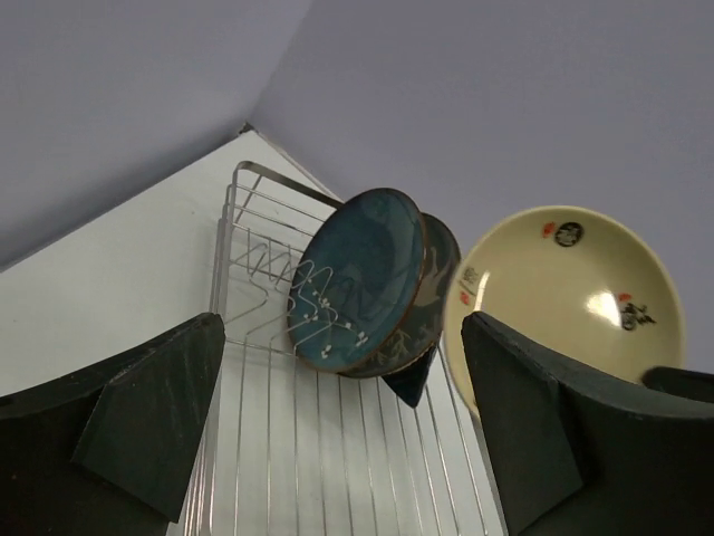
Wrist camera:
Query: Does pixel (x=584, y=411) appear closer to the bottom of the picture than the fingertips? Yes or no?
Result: Yes
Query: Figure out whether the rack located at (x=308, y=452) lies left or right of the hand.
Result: Left
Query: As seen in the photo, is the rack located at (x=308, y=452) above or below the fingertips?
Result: Below
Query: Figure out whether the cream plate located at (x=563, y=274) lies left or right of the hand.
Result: Right
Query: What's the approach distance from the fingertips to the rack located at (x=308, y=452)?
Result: 58 millimeters
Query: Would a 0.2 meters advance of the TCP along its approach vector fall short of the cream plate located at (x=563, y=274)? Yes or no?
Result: No
